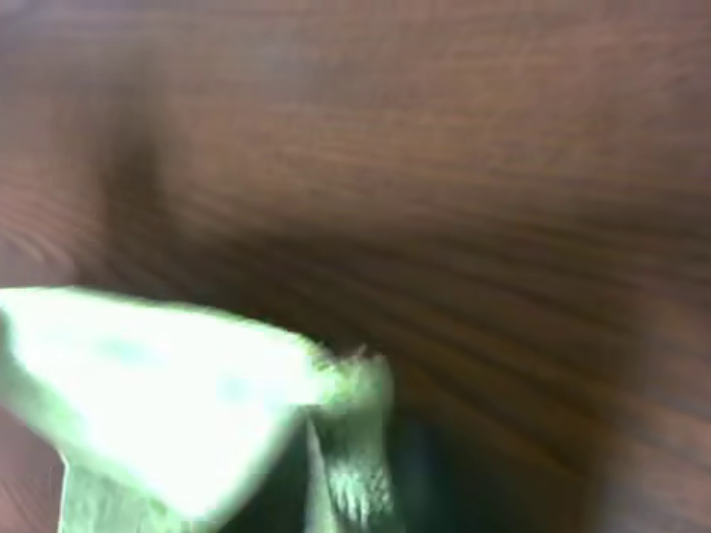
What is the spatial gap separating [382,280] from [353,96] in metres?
0.10

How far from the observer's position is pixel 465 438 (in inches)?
7.39

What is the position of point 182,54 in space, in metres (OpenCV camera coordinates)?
(-0.118, -0.146, 0.327)

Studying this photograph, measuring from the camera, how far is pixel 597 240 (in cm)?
17.3

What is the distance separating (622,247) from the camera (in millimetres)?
169

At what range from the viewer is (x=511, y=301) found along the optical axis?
0.612 feet

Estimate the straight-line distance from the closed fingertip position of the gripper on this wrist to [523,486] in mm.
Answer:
111

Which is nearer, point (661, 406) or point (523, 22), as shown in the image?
point (661, 406)

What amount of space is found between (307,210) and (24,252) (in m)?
0.30

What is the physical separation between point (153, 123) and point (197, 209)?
0.09 m

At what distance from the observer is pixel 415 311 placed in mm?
207

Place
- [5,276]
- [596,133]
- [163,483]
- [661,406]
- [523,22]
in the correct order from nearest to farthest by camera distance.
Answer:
[661,406], [596,133], [523,22], [163,483], [5,276]

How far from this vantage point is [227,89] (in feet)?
0.97

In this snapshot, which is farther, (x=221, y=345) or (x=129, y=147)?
(x=129, y=147)

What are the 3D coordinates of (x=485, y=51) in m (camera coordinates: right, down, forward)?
(0.056, -0.094, 0.208)

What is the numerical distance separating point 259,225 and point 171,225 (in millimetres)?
77

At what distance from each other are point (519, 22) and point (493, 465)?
0.18 meters

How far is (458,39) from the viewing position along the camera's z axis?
8.50 inches

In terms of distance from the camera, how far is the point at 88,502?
291 millimetres

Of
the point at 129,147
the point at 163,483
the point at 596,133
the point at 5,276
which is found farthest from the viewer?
the point at 5,276

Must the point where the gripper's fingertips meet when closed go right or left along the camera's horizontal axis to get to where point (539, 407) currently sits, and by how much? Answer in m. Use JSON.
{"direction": "right", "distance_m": 0.068}

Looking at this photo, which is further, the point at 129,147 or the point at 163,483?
the point at 129,147

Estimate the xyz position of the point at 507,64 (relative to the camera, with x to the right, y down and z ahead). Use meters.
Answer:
(0.064, -0.085, 0.201)

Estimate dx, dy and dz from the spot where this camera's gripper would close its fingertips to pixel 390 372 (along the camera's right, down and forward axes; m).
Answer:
(0.016, 0.011, 0.114)

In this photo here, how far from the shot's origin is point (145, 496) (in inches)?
10.37

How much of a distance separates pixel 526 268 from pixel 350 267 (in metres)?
0.08

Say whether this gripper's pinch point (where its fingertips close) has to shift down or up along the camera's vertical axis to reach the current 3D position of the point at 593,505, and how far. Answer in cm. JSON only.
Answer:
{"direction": "down", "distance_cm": 4.7}
